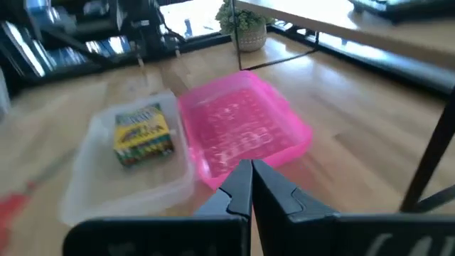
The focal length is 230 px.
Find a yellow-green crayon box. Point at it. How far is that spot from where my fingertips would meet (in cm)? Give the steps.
Where the fingertips would meet: at (254, 168), depth ≈ 10.9 cm
Yellow-green crayon box: at (143, 141), depth ≈ 29.8 cm
Forward = object depth - fingertip depth = 29.8 - 10.9 = 18.9 cm
Right of the fingertips ≈ -12.4 cm
Down from the fingertips ≈ -0.2 cm
Straight-line distance = √(forward² + right² + down²) = √(18.9² + (-12.4)² + (-0.2)²) = 22.6 cm
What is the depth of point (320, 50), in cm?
56.0
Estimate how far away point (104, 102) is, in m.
0.481
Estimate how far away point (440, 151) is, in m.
0.160
